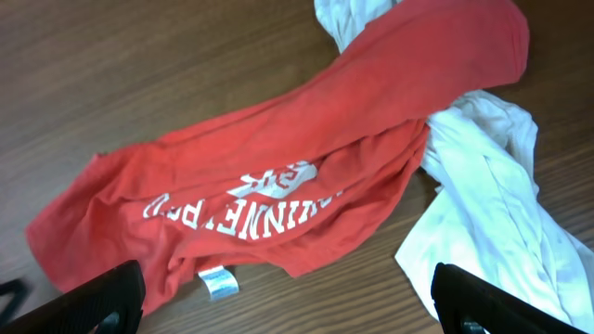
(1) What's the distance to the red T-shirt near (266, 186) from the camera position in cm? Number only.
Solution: 33.6
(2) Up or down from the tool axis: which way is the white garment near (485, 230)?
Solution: down
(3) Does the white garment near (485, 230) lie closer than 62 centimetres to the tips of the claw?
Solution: Yes
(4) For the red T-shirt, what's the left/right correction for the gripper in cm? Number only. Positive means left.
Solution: 3.2
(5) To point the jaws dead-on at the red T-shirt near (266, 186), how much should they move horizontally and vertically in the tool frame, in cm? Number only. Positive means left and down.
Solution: [3.2, 8.9]
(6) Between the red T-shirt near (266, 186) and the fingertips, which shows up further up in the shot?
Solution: The red T-shirt near (266, 186)
